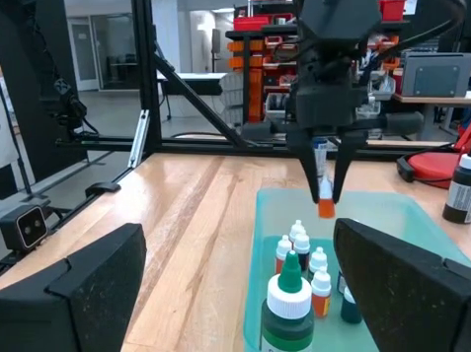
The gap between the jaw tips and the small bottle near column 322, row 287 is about twenty-two centimetres.
